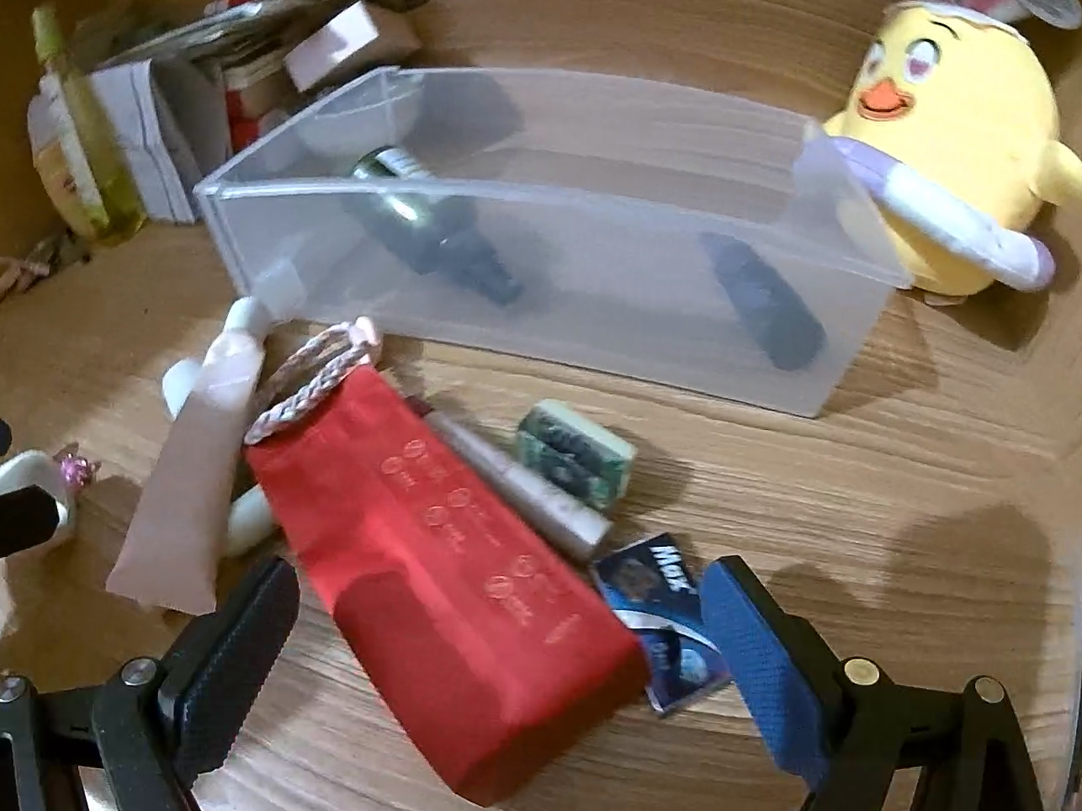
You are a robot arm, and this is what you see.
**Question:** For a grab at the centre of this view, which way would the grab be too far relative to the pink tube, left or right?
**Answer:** right

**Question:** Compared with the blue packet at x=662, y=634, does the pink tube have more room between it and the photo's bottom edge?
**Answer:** yes

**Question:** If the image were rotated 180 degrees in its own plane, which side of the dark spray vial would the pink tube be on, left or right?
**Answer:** right

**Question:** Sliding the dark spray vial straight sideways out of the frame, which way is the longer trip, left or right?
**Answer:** left

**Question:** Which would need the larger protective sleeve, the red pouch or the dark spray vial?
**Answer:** the red pouch

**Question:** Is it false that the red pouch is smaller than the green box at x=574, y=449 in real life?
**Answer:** yes

